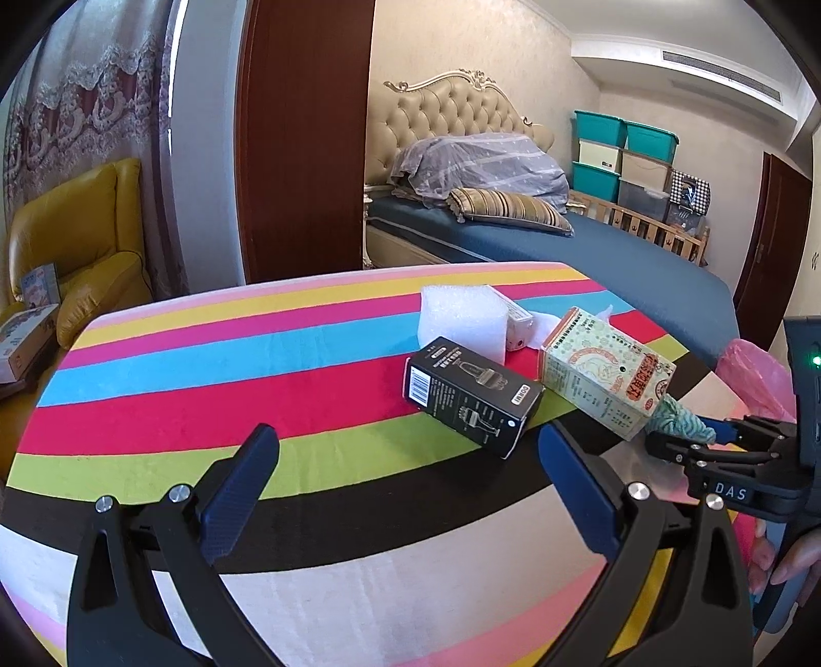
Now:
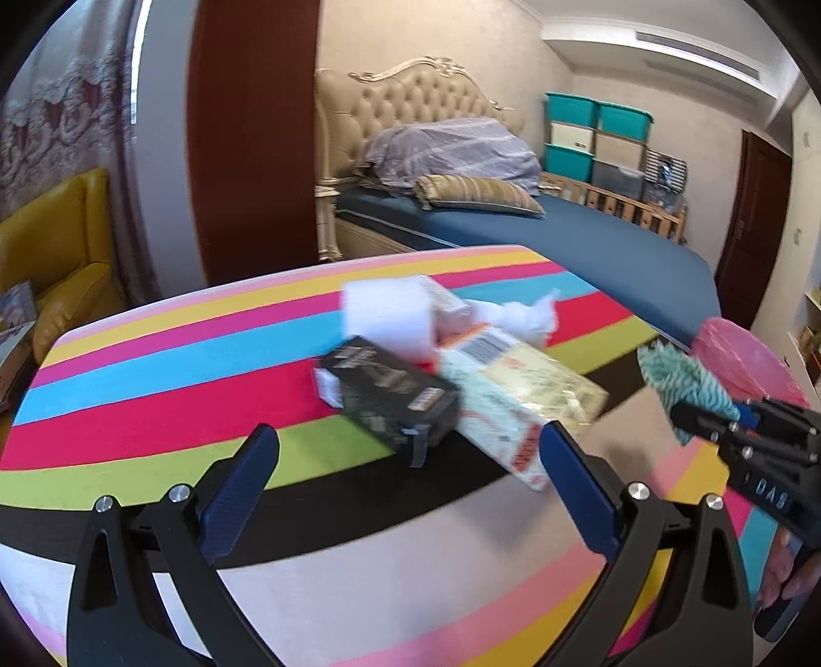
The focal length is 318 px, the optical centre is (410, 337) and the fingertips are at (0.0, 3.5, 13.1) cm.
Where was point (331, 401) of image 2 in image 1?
[417, 399]
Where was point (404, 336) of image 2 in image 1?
[481, 341]
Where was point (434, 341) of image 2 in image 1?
[505, 347]
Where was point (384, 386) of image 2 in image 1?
[480, 383]
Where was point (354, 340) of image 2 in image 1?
[437, 341]
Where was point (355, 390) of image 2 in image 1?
[450, 387]
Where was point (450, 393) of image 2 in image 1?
[537, 391]
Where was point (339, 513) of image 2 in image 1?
[434, 504]
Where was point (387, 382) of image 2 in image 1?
[481, 379]
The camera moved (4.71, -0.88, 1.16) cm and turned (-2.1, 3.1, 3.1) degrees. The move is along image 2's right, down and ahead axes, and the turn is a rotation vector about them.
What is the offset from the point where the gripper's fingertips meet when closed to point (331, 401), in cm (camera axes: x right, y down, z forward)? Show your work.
Match in image 1: (417, 399)
Lens distortion: small
With the camera's turn undone = (417, 399) rotated by (2.1, -3.1, -3.1) degrees = (403, 387)
Parallax in x = 403 - 331 = 72 px
Pixels from centre = 403 - 410 = -7 px
Depth = (focal length × move right - pixels from centre × move ahead) / parallax = (318 × 4.71 - (-7) × 1.16) / 72 = (1497.78 - (-8.12)) / 72 = 1505.9 / 72 = 20.9 cm
Right of the camera ≈ -5.4 cm
Down from the camera ≈ 4.4 cm
From the fingertips = (right, down, depth) - fingertips = (-5.4, 4.4, 20.9) - (0.0, 3.5, 13.1) = (-5.4, 0.9, 7.8) cm
Between the fingers? no
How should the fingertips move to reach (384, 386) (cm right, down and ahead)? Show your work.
Match in image 1: (480, 383)
Lens distortion: small
With the camera's turn undone = (480, 383) rotated by (2.1, -3.1, -3.1) degrees = (464, 367)
Parallax in x = 464 - 384 = 80 px
Pixels from centre = 464 - 410 = 54 px
Depth = (focal length × move right - pixels from centre × move ahead) / parallax = (318 × 4.71 - 54 × 1.16) / 80 = (1497.78 - 62.64) / 80 = 1435.14 / 80 = 17.9 cm
Right of the camera = (x - centre x) × depth / focal length = (384 - 410) × 17.9 / 318 = -1.5 cm
Down from the camera = (y - centre y) × depth / focal length = (386 - 337) × 17.9 / 318 = 2.8 cm
From the fingertips = (right, down, depth) - fingertips = (-1.5, 2.8, 17.9) - (0.0, 3.5, 13.1) = (-1.5, -0.7, 4.8) cm
Between the fingers? no
